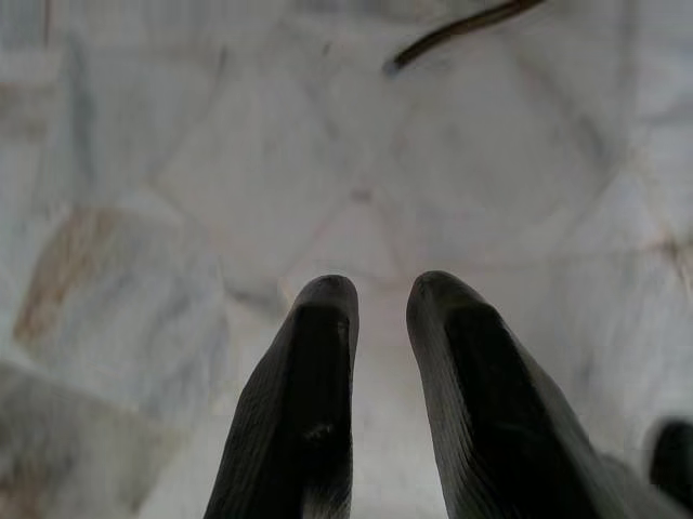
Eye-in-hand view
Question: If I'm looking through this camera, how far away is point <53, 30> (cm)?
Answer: Close to 92.8 centimetres.

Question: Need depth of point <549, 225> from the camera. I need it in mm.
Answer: Maybe 695 millimetres.

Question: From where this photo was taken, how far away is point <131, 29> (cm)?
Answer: Point <131, 29> sits about 89.7 centimetres away.

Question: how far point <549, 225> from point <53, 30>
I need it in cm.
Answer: Around 106.9 centimetres.

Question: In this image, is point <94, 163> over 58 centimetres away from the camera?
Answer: yes

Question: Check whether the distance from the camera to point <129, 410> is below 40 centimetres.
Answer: no

